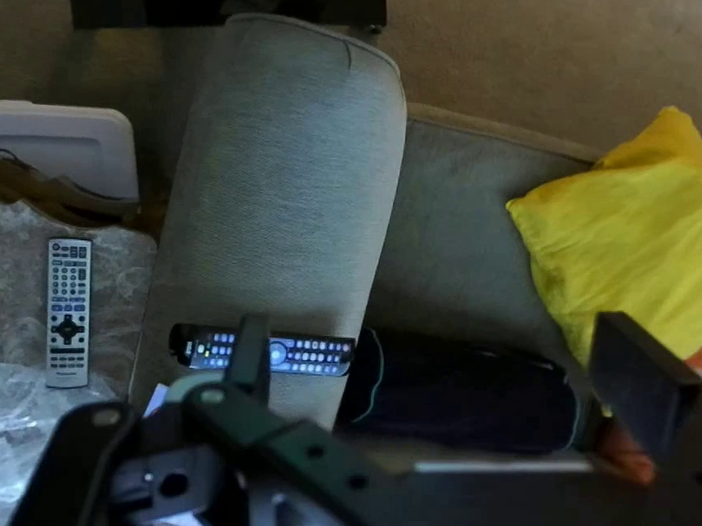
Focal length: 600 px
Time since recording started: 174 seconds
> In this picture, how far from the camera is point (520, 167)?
Around 103.6 cm.
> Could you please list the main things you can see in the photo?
Sofa, two remotes, yellow cushion, dark bolster
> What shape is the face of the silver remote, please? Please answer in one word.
Rectangular
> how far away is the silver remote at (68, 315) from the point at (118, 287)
Around 7.0 cm.
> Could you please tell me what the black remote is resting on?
The sofa's armrest
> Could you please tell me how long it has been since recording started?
174 seconds
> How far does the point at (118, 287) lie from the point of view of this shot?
Around 77.5 cm.
